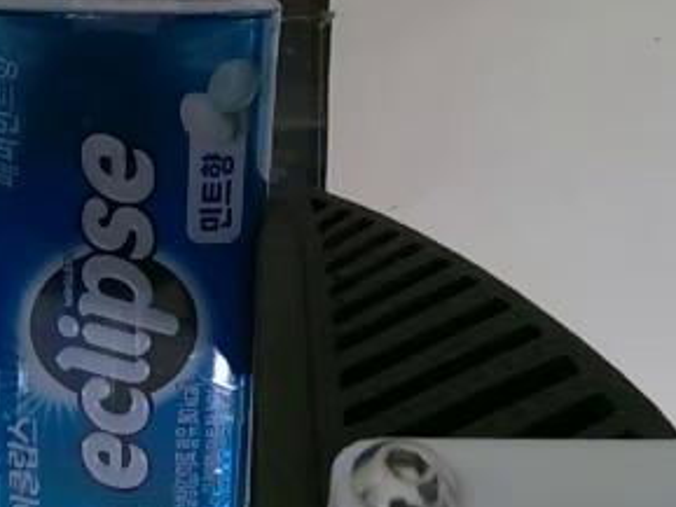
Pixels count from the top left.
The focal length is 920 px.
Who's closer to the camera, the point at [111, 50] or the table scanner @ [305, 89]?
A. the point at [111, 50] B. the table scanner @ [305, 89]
A. the point at [111, 50]

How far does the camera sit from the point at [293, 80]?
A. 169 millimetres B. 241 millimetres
A. 169 millimetres

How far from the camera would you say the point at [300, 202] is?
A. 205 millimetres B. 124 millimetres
B. 124 millimetres

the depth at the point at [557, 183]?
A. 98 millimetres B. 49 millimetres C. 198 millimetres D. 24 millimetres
C. 198 millimetres

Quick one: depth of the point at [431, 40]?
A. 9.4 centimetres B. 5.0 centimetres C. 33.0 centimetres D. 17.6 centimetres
D. 17.6 centimetres

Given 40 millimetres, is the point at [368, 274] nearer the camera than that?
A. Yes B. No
B. No

